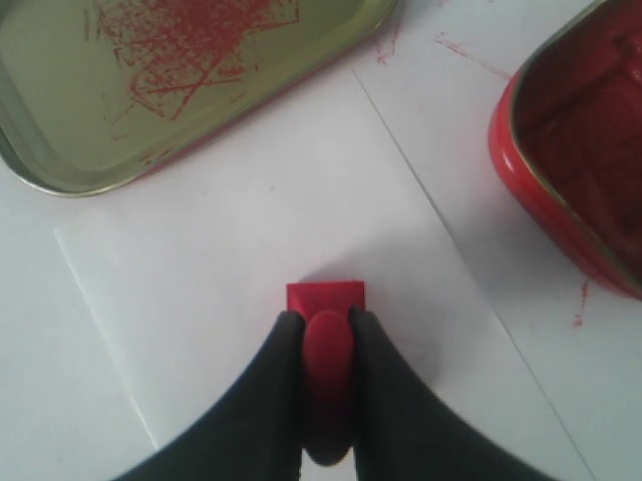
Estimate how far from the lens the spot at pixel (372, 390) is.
8.3 centimeters
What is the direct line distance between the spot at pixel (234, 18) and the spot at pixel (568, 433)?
15.8 centimeters
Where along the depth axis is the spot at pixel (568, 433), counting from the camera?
14.2 centimeters
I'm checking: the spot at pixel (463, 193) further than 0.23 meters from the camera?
No
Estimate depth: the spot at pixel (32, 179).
14.8 centimeters
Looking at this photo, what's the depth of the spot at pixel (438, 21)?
15.5 centimeters
